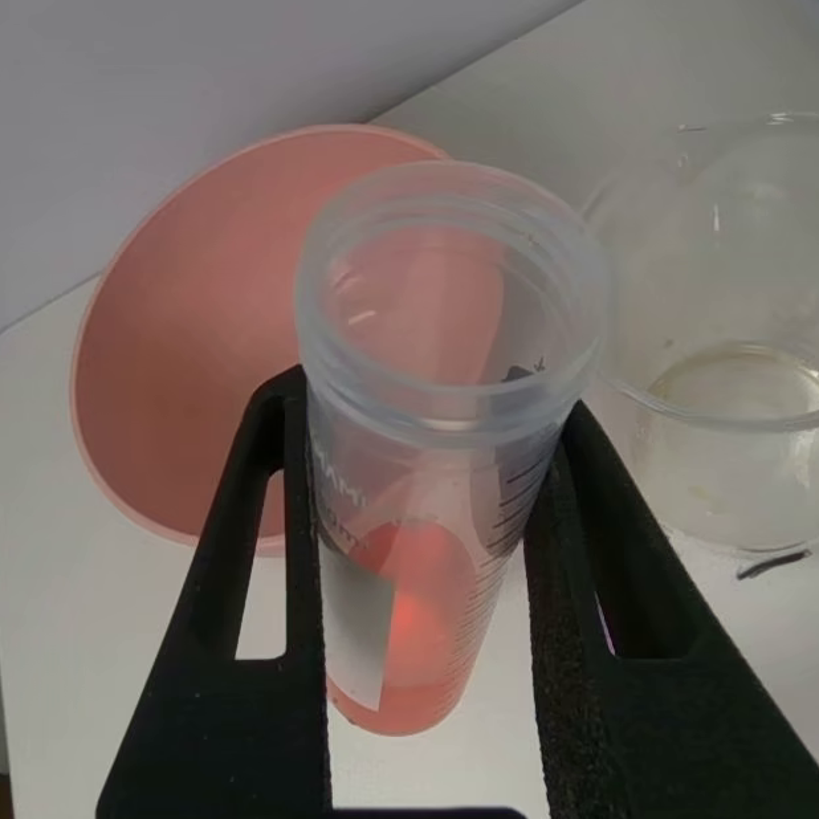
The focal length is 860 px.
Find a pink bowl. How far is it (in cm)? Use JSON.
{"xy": [186, 337], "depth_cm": 32.7}
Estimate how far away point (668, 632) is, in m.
0.083
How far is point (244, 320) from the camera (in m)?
0.337
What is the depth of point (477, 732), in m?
0.273
